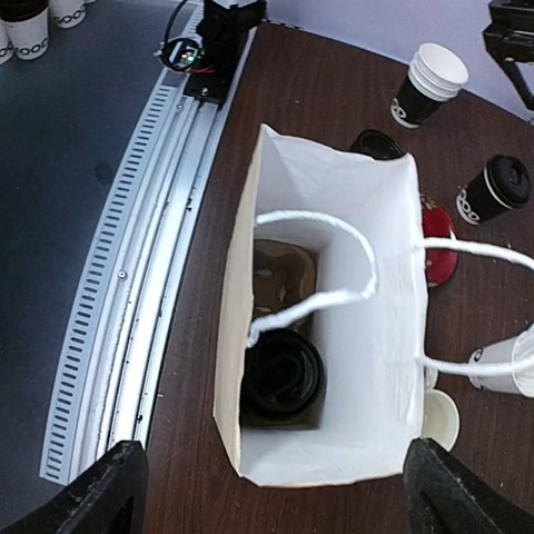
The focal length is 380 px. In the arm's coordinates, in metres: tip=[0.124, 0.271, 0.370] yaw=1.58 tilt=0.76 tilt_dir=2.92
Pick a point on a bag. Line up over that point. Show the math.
Bag: at (347, 206)
Going straight down, the gripper lands at: (213, 404)
Gap right in the picture ≈ 0.099 m
Gap up in the picture ≈ 0.167 m
Picture right, in the arm's axes = (cos(yaw), sin(yaw)) = (cos(1.58), sin(1.58)) = (-0.009, 1.000)
Picture up, in the arm's axes = (-sin(yaw), cos(yaw)) = (-1.000, -0.009)
Move = gap right · picture right + gap up · picture up = 0.099 · (-0.009, 1.000) + 0.167 · (-1.000, -0.009) = (-0.168, 0.097) m
New position = tip + move = (0.124, 0.271) + (-0.168, 0.097) = (-0.044, 0.368) m
Length of the move = √((-0.168)² + 0.097²) = 0.194 m
Lined up before moving (within 0.02 m)? 0.194 ≥ 0.02, so no
